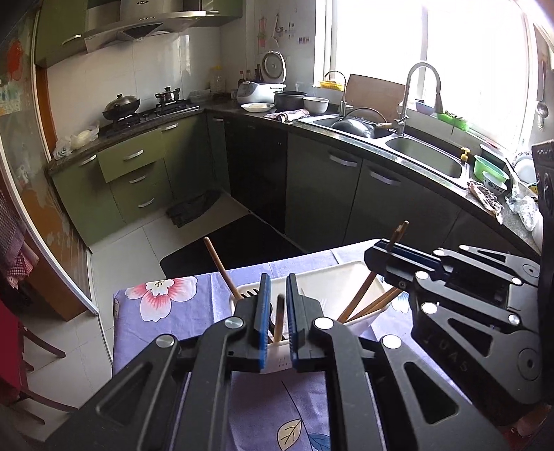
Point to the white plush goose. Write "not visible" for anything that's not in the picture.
not visible
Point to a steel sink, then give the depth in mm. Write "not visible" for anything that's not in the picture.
(422, 156), 882 millimetres
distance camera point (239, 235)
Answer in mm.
~1536 millimetres.
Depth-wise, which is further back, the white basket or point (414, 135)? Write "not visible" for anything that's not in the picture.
Point (414, 135).
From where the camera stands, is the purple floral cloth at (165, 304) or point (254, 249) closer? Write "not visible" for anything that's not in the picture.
The purple floral cloth at (165, 304).
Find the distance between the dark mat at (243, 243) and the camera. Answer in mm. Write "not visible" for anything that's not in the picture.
~1471 millimetres.
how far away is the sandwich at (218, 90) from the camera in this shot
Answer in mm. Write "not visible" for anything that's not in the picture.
not visible
